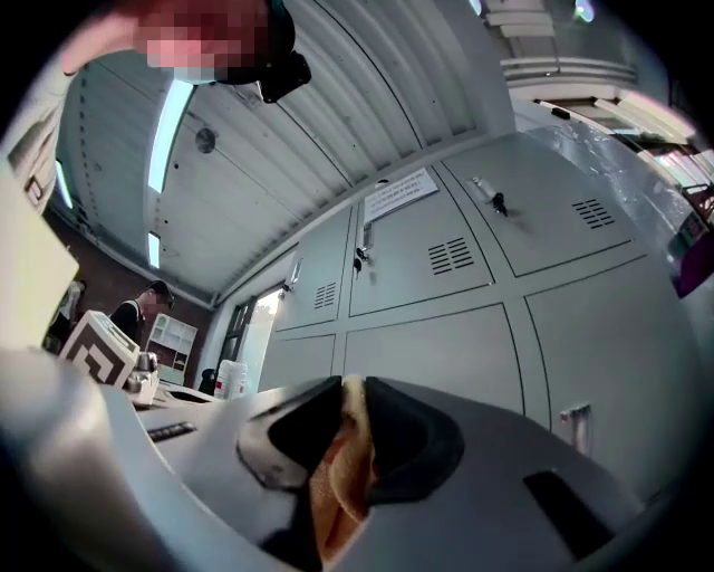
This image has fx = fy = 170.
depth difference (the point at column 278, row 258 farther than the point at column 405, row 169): 0.940 m
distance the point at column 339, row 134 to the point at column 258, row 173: 0.864 m
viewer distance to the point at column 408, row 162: 1.131 m
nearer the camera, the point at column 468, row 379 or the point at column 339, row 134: The point at column 468, row 379
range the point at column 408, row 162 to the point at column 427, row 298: 1.397 m
